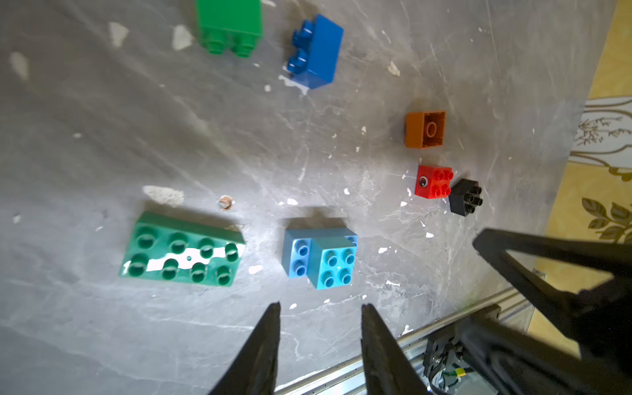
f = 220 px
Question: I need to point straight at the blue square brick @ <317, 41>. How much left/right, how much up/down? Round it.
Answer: left by 0 cm, then up by 10 cm

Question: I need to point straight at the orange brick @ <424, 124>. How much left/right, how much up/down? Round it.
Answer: right by 10 cm, then up by 5 cm

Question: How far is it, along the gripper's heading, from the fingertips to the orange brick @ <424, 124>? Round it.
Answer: roughly 15 cm

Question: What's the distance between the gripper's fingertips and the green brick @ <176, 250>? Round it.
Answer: roughly 9 cm

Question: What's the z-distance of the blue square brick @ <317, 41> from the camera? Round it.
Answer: roughly 13 cm

